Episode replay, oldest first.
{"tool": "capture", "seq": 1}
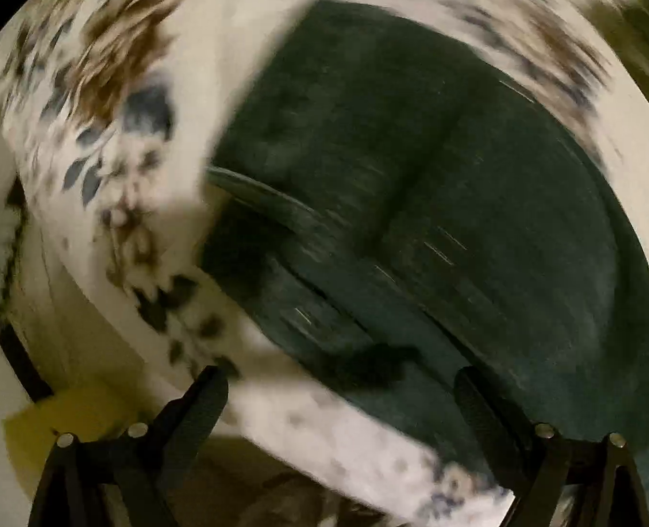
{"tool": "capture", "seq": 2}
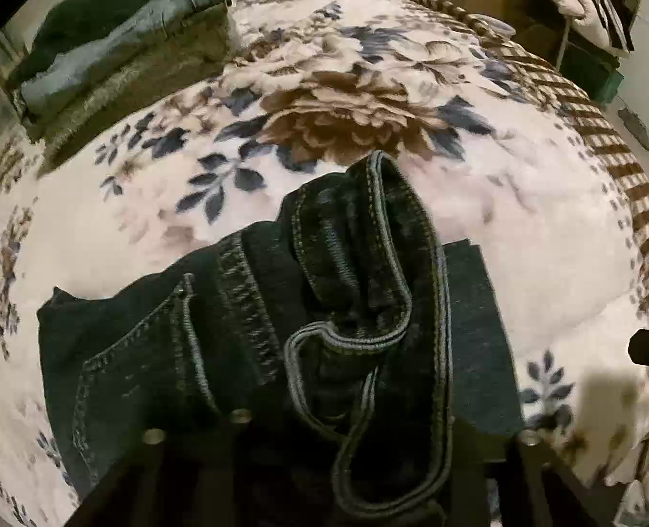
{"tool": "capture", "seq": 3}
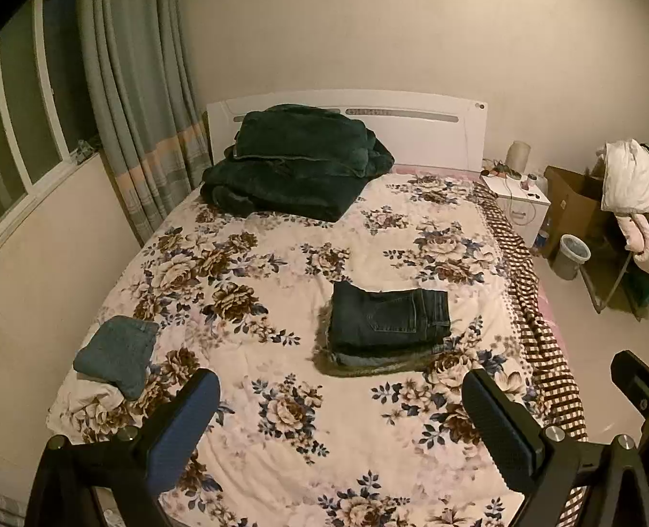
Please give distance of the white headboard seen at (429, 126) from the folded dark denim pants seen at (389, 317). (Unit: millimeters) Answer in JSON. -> {"answer_mm": 1435}
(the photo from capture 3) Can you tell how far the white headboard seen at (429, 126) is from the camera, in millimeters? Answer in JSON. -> {"answer_mm": 1636}
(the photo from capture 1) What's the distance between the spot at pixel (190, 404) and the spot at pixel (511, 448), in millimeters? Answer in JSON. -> {"answer_mm": 98}
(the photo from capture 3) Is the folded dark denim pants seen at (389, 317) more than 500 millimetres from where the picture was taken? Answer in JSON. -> {"answer": true}
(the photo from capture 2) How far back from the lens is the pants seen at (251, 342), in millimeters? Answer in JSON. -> {"answer_mm": 137}
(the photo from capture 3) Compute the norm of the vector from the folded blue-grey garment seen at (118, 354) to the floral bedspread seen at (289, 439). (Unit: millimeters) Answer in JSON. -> {"answer_mm": 599}
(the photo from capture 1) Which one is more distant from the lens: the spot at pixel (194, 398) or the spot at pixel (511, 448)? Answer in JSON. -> {"answer": "spot at pixel (194, 398)"}
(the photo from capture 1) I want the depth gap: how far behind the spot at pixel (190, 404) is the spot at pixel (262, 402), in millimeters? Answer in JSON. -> {"answer_mm": 60}
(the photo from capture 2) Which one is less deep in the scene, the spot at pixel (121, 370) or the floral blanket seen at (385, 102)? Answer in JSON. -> {"answer": "spot at pixel (121, 370)"}
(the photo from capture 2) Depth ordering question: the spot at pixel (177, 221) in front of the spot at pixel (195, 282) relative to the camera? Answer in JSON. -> {"answer": false}
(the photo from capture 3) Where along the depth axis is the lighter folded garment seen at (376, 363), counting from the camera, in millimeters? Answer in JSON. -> {"answer_mm": 716}
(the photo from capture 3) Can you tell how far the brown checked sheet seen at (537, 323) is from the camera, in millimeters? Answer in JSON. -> {"answer_mm": 806}
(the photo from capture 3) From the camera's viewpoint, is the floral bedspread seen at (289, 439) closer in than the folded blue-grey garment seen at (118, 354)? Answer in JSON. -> {"answer": true}
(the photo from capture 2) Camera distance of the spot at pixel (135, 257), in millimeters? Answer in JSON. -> {"answer_mm": 200}
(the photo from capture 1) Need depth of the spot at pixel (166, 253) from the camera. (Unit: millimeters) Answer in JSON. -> {"answer_mm": 136}
